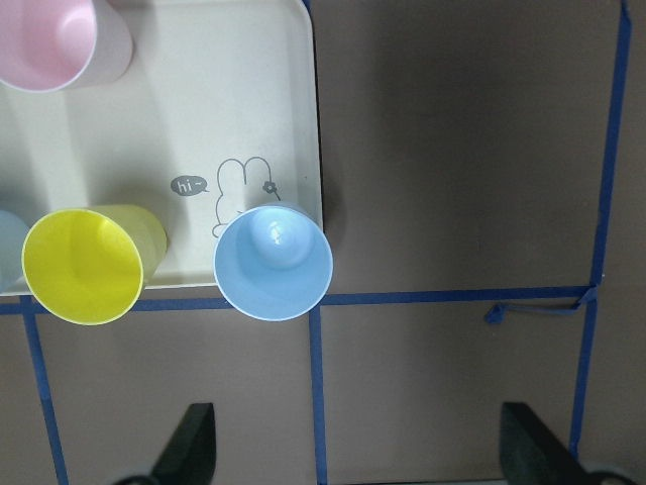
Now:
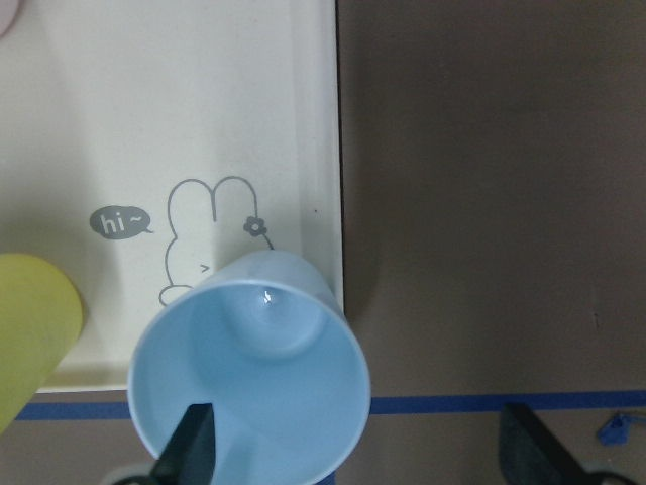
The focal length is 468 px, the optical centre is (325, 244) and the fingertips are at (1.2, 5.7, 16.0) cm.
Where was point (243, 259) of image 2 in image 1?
[263, 205]
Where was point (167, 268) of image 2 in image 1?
[216, 213]
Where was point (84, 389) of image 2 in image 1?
[170, 286]
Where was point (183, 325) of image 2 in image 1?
[233, 241]
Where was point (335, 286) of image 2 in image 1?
[318, 222]
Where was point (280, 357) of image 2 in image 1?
[287, 267]
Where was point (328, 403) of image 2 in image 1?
[314, 282]
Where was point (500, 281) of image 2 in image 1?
[419, 221]
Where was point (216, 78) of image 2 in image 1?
[246, 99]
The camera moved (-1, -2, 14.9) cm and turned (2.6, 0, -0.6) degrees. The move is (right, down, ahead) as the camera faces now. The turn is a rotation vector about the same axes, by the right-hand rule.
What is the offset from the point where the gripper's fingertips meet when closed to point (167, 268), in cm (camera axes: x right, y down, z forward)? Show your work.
Match in image 1: (216, 213)
Lens distortion: small
Corrected for the turn = (216, 213) rotated by (-2.6, 0, 0.6) degrees = (216, 233)
Disparity in x = 216 - 167 = 49 px
Pixels from centre = 216 - 325 = -109 px
Depth = (focal length · move right - pixels from centre · move ahead) / disparity = (468 · (-1) - (-109) · 14.9) / 49 = (-468 - (-1624.1)) / 49 = 1156.1 / 49 = 23.6 cm
Right of the camera = (x - centre x) · depth / focal length = (167 - 325) · 23.6 / 468 = -8.0 cm
Down from the camera = (y - centre y) · depth / focal length = (268 - 244) · 23.6 / 468 = 1.2 cm
Offset = (right, down, depth) - fingertips = (-8.0, 1.2, 23.6) - (1.2, 5.7, 16.0) = (-9.2, -4.5, 7.6) cm
If I closed now, would that point be between the fingertips? no
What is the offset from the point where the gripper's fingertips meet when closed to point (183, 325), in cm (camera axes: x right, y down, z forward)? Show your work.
Match in image 1: (233, 241)
Lens distortion: small
Corrected for the turn = (233, 241) rotated by (-2.6, 0, 0.6) degrees = (233, 261)
Disparity in y = 261 - 325 = -64 px
Pixels from centre = 261 - 244 = 17 px
Depth = (focal length · move down - pixels from centre · move ahead) / disparity = (468 · (-2) - 17 · 14.9) / (-64) = (-936 - 253.3) / (-64) = -1189.3 / (-64) = 18.6 cm
Right of the camera = (x - centre x) · depth / focal length = (183 - 325) · 18.6 / 468 = -5.6 cm
Down from the camera = (y - centre y) · depth / focal length = (325 - 244) · 18.6 / 468 = 3.2 cm
Offset = (right, down, depth) - fingertips = (-5.6, 3.2, 18.6) - (1.2, 5.7, 16.0) = (-6.8, -2.5, 2.6) cm
If I closed now, would that point be between the fingertips? no
